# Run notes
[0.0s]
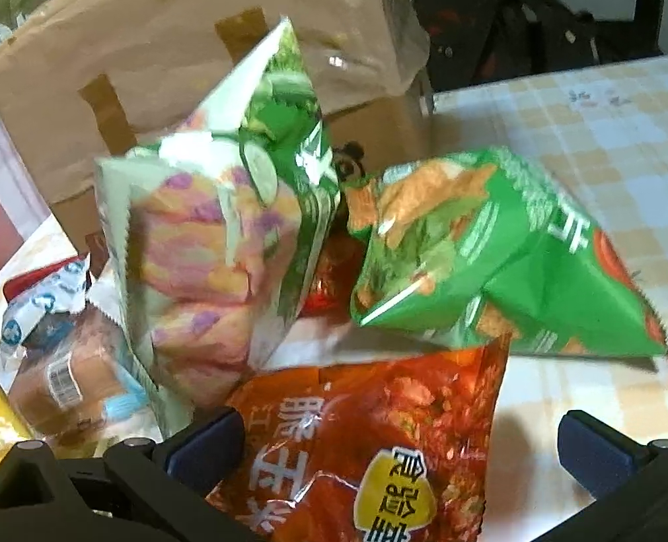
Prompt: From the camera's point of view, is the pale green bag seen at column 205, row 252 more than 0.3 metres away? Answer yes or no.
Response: no

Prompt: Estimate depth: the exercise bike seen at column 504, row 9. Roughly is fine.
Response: 1.13 metres

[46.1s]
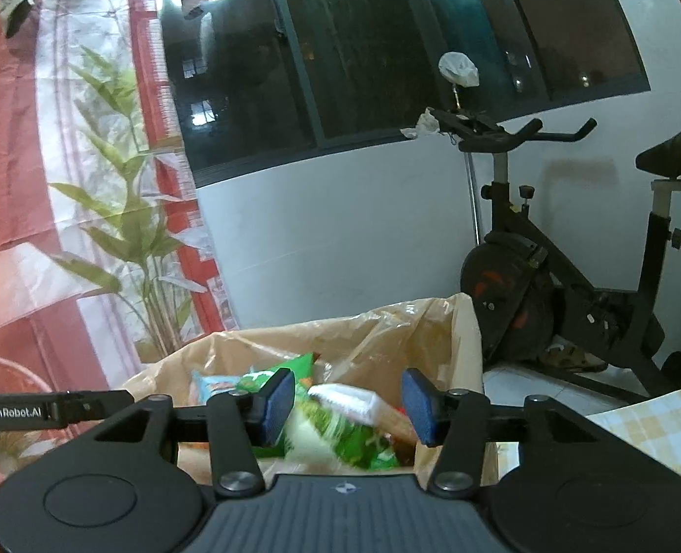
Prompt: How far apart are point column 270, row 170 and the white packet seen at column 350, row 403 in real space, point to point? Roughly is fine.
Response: 1.10 metres

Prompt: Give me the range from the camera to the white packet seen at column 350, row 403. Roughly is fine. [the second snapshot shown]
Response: 0.24 metres

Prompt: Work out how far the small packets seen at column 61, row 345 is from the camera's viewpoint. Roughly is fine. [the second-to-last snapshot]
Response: 0.25 metres

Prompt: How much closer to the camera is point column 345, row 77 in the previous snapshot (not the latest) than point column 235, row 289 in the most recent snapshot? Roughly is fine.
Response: 0.91 metres

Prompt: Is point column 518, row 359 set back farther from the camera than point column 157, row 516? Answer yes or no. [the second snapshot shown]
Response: yes

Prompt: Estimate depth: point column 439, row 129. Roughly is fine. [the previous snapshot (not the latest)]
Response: 0.42 metres

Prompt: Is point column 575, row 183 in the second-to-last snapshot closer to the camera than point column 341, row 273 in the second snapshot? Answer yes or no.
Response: yes

